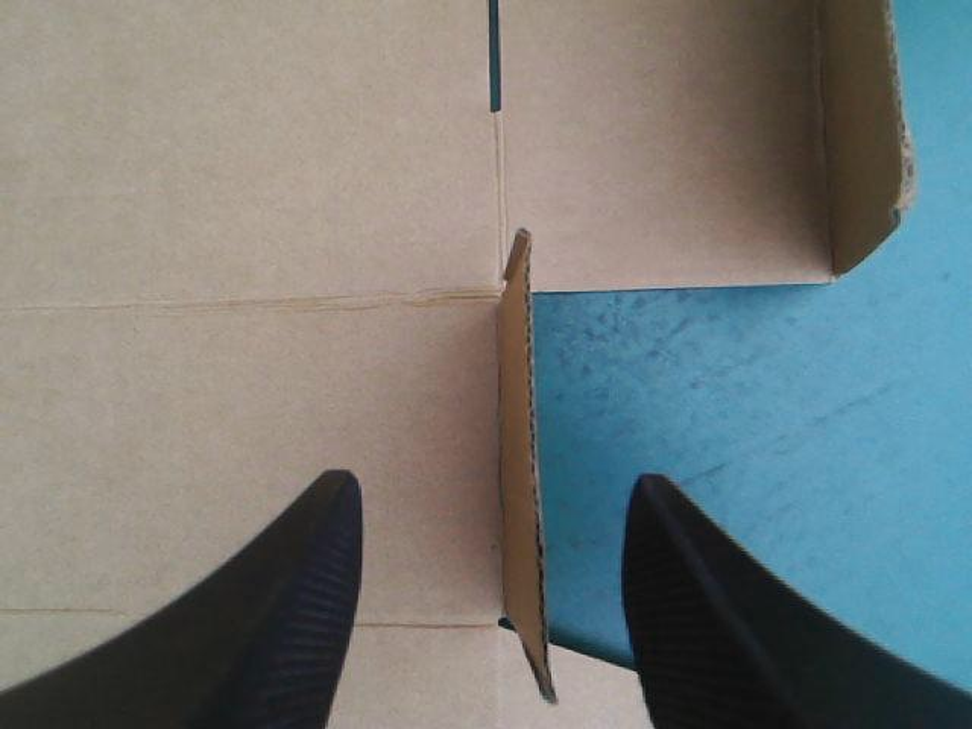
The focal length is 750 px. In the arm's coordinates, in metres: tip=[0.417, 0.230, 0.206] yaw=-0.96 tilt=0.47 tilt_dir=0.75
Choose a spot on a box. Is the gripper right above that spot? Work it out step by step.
Box: pixel (228, 183)
Spot straight below the gripper: (508, 480)
Gap right in the picture ~ -0.097 m
Gap up in the picture ~ 0.093 m
Picture right, in the arm's axes = (cos(yaw), sin(yaw)) = (cos(-0.96), sin(-0.96)) = (0.574, -0.819)
Picture up, in the arm's axes = (-sin(yaw), cos(yaw)) = (0.819, 0.574)
Move = gap right * picture right + gap up * picture up = -0.097 * (0.574, -0.819) + 0.093 * (0.819, 0.574) = (0.020, 0.133) m
New position = tip + move = (0.417, 0.230) + (0.020, 0.133) = (0.437, 0.363) m
Distance to move = sqrt(0.020**2 + 0.133**2) = 0.134 m
Lined up (within 0.02 m)? 0.134 >= 0.02, so no
